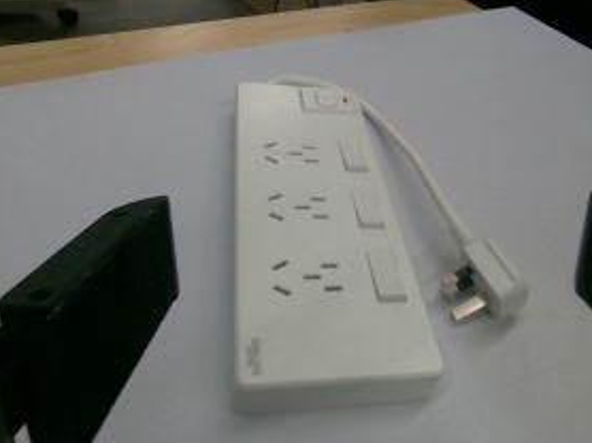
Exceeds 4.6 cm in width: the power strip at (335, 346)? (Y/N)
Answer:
Y.
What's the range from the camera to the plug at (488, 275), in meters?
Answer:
Depth: 0.221 m.
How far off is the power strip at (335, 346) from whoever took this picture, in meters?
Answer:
0.189 m.
